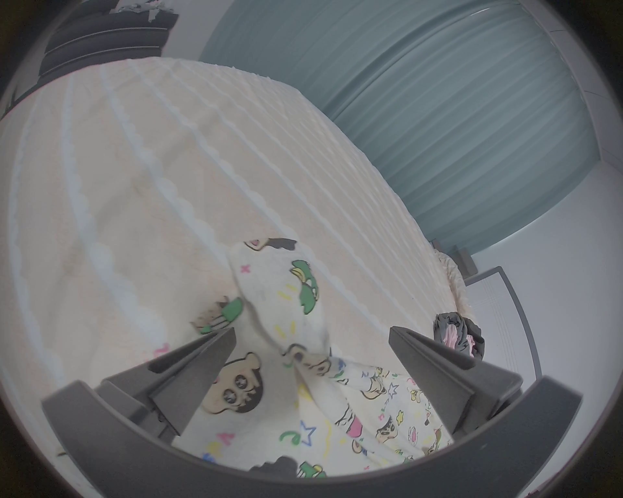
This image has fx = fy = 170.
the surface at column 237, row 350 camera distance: 4.1 in
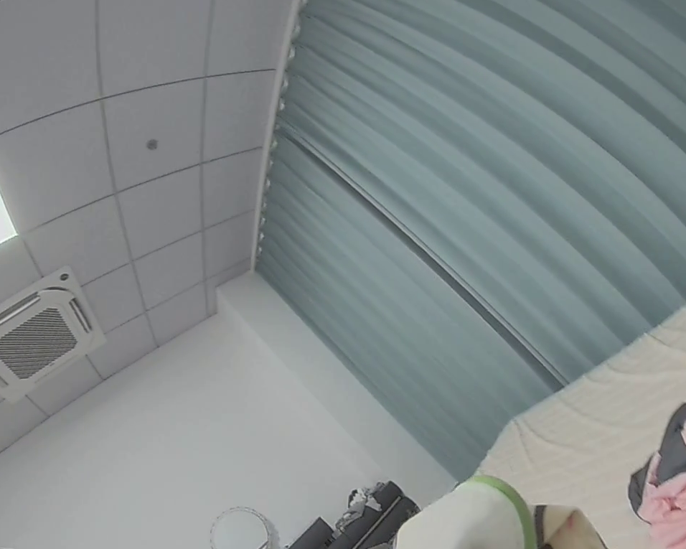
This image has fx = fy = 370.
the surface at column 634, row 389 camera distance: 34.5 in
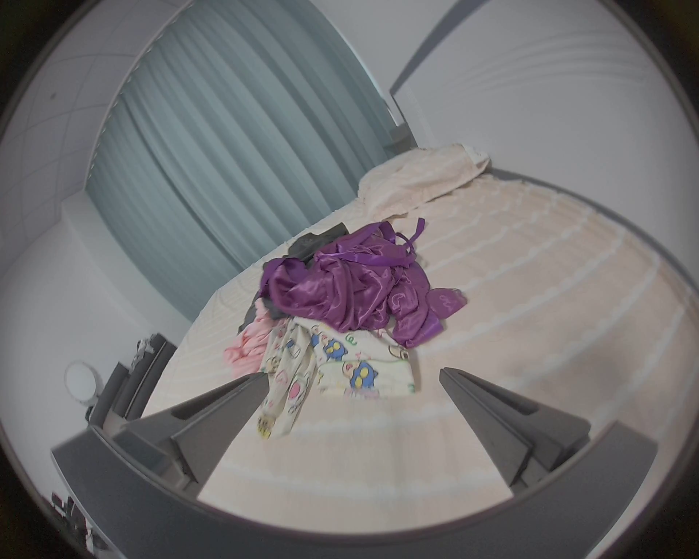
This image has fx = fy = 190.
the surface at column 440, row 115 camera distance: 19.7 in
